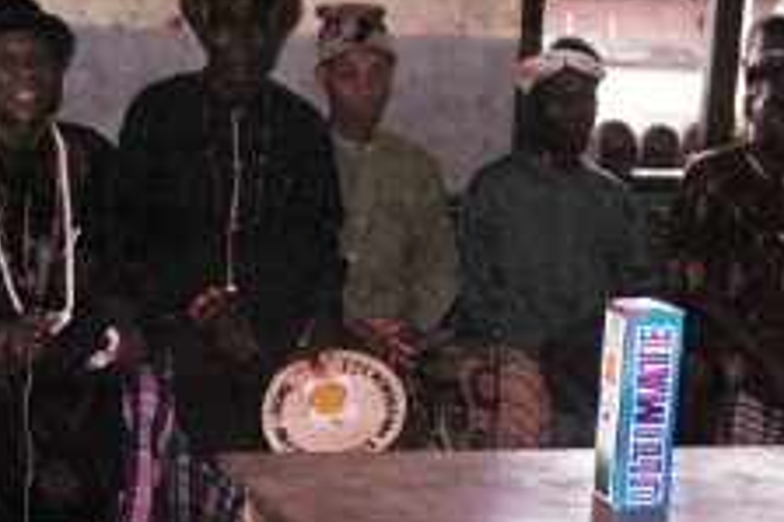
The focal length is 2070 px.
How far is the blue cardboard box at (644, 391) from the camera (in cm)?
312.3
